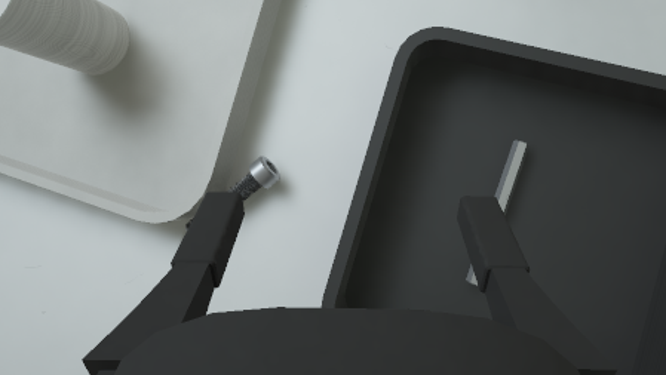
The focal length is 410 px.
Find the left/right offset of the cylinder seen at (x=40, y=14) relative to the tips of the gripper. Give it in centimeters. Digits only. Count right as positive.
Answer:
-16.9
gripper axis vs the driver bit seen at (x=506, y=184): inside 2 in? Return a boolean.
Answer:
False
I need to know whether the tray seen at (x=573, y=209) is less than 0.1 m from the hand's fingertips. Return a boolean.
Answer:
False
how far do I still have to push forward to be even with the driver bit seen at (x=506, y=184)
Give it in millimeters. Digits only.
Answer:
93
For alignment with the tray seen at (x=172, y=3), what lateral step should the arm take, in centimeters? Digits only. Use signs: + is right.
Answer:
-12.4
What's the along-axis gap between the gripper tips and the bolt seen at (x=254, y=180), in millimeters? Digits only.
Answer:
111
